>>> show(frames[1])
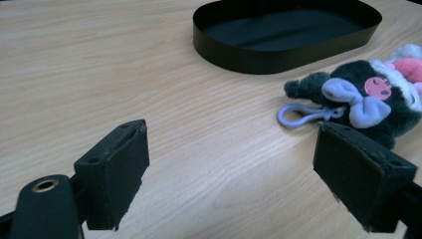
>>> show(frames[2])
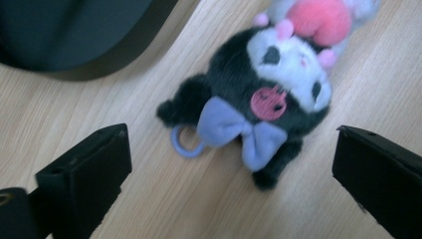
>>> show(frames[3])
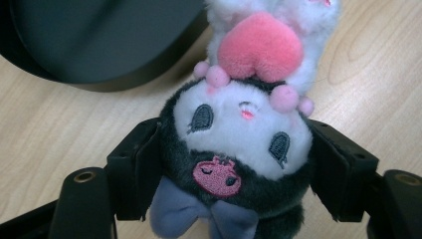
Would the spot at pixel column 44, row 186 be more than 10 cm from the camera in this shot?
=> yes
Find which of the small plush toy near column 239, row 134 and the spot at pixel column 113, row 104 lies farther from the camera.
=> the spot at pixel column 113, row 104
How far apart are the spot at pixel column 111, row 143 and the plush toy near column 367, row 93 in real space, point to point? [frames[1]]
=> 18.2 cm
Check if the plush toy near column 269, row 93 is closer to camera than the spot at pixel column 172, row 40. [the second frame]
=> yes
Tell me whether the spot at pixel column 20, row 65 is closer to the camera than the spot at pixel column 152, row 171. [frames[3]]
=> no
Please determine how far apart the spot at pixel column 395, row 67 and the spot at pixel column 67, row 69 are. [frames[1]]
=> 32.5 cm
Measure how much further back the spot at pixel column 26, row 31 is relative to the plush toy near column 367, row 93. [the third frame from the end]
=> 13.4 cm
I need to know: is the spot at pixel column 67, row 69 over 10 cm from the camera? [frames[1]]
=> yes
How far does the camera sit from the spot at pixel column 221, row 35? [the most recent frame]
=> 7.8 cm
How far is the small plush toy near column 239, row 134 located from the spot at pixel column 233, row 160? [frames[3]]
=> 0.9 cm
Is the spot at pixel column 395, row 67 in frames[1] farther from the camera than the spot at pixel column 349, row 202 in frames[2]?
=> yes
